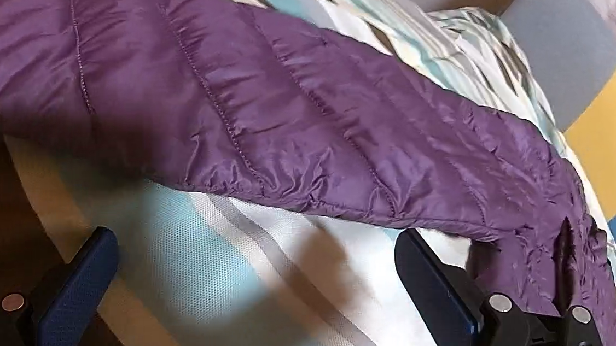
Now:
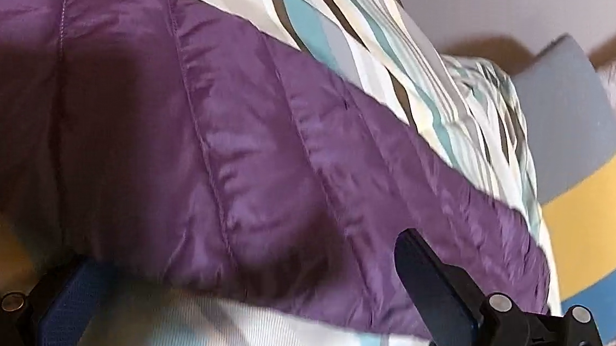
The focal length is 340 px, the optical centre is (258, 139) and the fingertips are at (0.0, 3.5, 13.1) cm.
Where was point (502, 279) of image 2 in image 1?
[528, 182]
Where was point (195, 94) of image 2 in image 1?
[189, 47]
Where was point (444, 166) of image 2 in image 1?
[438, 87]
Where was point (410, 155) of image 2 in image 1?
[396, 74]
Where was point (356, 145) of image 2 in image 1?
[340, 69]
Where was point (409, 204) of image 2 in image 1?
[404, 111]
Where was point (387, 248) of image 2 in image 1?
[390, 142]
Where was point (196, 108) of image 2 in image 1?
[191, 56]
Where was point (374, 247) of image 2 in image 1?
[376, 141]
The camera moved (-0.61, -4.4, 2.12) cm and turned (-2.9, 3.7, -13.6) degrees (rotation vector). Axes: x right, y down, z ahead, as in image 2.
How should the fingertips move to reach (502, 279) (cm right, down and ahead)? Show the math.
In image 1: (528, 182)
Lens distortion: too large to triangulate
Depth ~ 22.2 cm
Right of the camera ~ 21.4 cm
Down from the camera ~ 12.3 cm
Offset = (right, down, depth) - fingertips = (21.4, 12.3, 22.2) - (0.0, 3.5, 13.1) = (21.4, 8.8, 9.1) cm
Between the fingers? no
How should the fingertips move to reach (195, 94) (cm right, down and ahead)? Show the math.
In image 1: (189, 47)
Lens distortion: small
Corrected for the turn = (189, 47) rotated by (2.9, -3.7, 13.6) degrees = (191, 10)
Disparity in y = 10 - 94 = -84 px
Pixels from centre = 10 - 139 = -129 px
Depth = (focal length * move down - pixels from centre * move ahead) / disparity = (340 * (-4.4) - (-129) * 2.12) / (-84) = (-1496 - (-273.48)) / (-84) = -1222.52 / (-84) = 14.6 cm
Right of the camera = (x - centre x) * depth / focal length = (195 - 258) * 14.6 / 340 = -2.7 cm
Down from the camera = (y - centre y) * depth / focal length = (94 - 139) * 14.6 / 340 = -1.9 cm
Offset = (right, down, depth) - fingertips = (-2.7, -1.9, 14.6) - (0.0, 3.5, 13.1) = (-2.7, -5.4, 1.5) cm
Between the fingers? no
